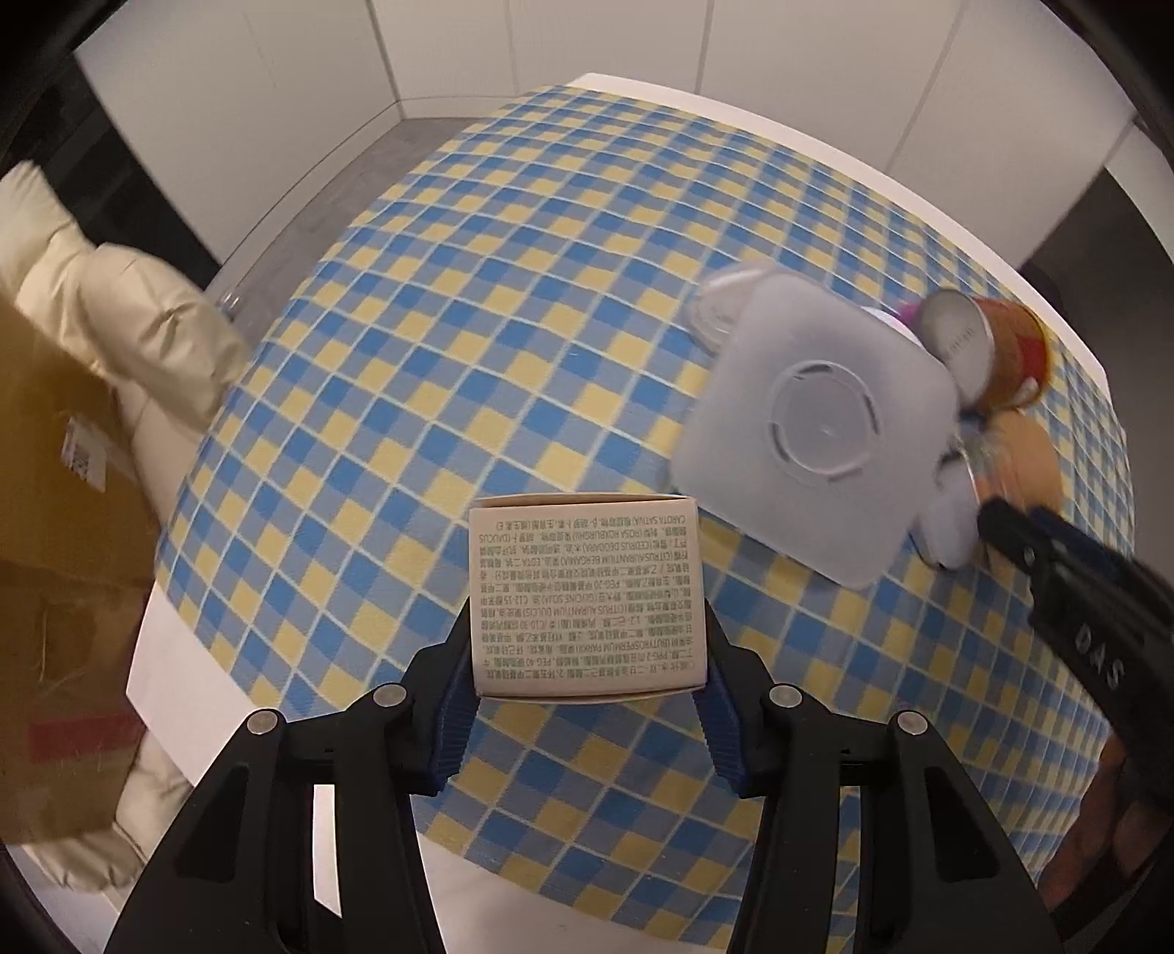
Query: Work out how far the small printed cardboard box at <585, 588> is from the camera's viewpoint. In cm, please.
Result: 8.9 cm
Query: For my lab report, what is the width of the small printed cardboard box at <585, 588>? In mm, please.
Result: 48 mm
